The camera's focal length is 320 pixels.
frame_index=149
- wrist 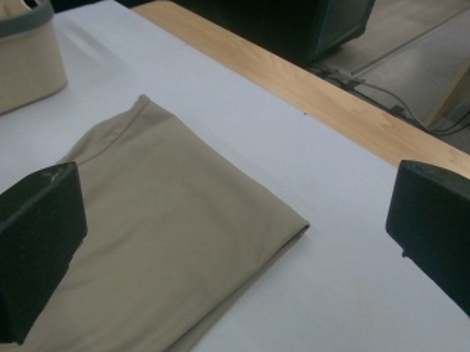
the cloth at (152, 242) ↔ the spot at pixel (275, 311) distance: 3.7 inches
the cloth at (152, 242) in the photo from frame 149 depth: 8.7 inches
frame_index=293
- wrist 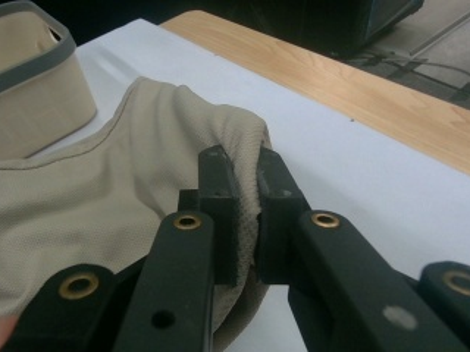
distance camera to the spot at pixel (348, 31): 58.6 inches
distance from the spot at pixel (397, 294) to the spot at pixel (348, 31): 65.4 inches
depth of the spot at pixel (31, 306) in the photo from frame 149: 2.5 inches
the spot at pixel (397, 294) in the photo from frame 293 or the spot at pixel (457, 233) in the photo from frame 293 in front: The spot at pixel (397, 294) in the photo from frame 293
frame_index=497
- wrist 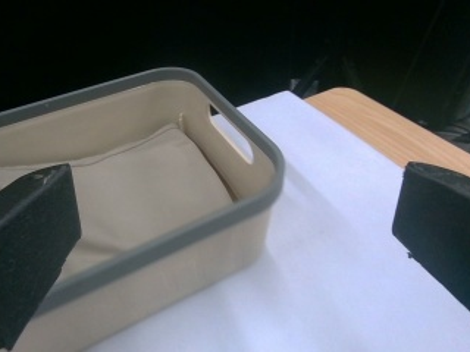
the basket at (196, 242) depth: 7.0 inches
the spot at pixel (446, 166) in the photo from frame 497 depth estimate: 14.2 inches
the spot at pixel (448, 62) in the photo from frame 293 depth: 61.4 inches
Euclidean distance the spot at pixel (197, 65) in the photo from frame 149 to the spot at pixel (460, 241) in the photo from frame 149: 14.7 inches
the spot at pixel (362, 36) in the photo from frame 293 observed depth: 58.7 inches
